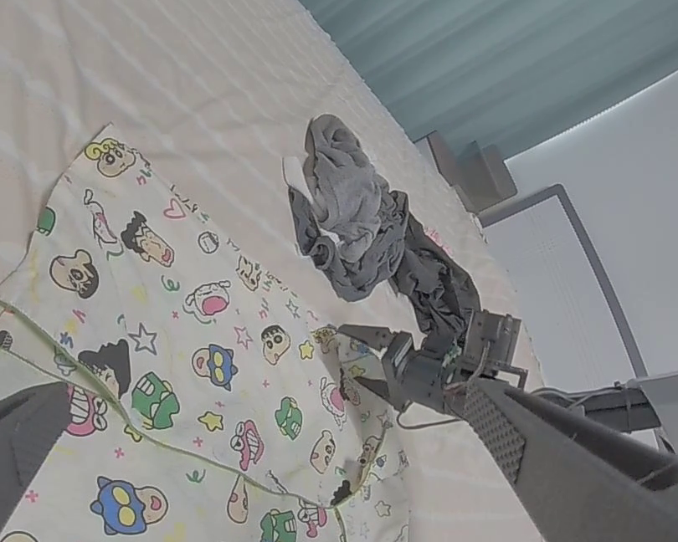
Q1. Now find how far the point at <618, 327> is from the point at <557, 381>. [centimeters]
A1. 30.8 centimeters.

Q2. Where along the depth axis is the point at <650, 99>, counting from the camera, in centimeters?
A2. 180.0 centimeters.

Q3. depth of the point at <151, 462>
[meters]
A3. 0.308 meters.

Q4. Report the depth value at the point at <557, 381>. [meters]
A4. 1.581 meters.

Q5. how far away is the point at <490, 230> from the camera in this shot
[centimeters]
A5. 204.6 centimeters.

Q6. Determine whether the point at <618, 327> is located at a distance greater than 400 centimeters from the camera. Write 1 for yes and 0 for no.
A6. 0

